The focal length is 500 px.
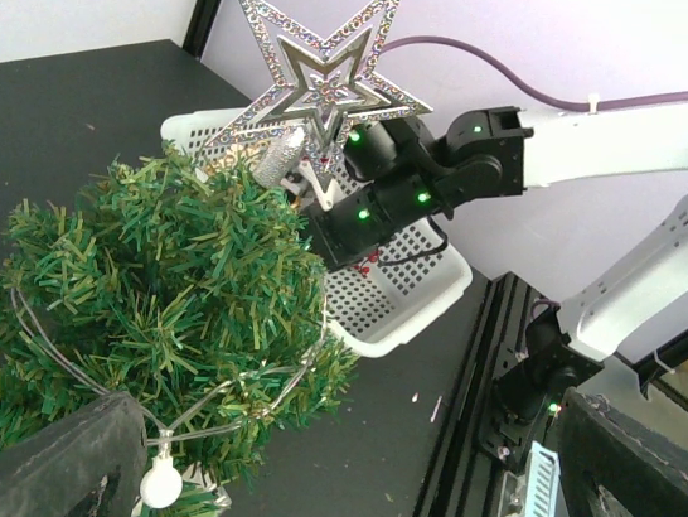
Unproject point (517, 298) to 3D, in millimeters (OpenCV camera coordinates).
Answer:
(298, 68, 847)

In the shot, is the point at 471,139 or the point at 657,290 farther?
the point at 657,290

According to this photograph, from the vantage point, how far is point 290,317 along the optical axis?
8.88 inches

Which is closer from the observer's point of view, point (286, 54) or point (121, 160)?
point (286, 54)

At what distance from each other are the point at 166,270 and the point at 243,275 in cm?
3.5

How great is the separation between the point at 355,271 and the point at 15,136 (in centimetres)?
43.6

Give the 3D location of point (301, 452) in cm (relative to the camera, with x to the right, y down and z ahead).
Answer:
(-4.0, 18.3, 47.2)

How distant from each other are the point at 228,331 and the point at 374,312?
1.449 feet

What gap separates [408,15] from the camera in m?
0.774

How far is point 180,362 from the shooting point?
0.659 feet

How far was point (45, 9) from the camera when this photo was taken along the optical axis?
0.630 m

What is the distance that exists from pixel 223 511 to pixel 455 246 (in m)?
0.645

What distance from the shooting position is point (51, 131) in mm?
590

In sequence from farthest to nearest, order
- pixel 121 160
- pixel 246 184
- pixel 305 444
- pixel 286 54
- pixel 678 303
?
pixel 678 303
pixel 121 160
pixel 305 444
pixel 246 184
pixel 286 54

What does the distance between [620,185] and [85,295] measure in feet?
2.588

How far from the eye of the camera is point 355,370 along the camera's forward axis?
57.1 cm

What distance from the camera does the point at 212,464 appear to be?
0.229 meters

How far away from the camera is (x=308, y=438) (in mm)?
484

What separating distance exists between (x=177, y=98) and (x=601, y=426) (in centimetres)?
79.7

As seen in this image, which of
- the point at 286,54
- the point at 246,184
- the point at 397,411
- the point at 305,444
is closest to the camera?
the point at 286,54

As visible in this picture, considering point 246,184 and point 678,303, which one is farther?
point 678,303

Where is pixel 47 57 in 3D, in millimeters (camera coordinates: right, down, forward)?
(-409, -277, 676)

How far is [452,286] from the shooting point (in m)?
0.586
